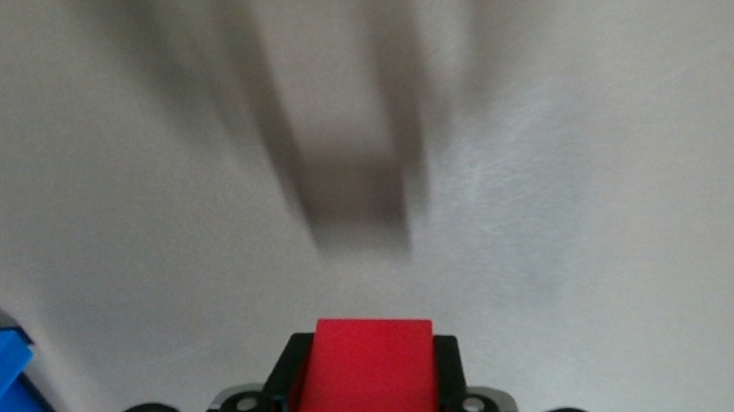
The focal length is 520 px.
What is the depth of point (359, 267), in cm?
19.8
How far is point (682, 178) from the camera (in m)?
0.169
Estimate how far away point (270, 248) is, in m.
0.194
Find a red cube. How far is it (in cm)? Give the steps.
Pixel: (367, 399)
Opposite edges: (299, 407), (437, 407)
Size in pixels = 437 - 299 = 138 px
Real size ≈ 3.4 cm
Depth = focal length × real size / size in pixels = 520 × 3.4 / 138 = 12.8 cm
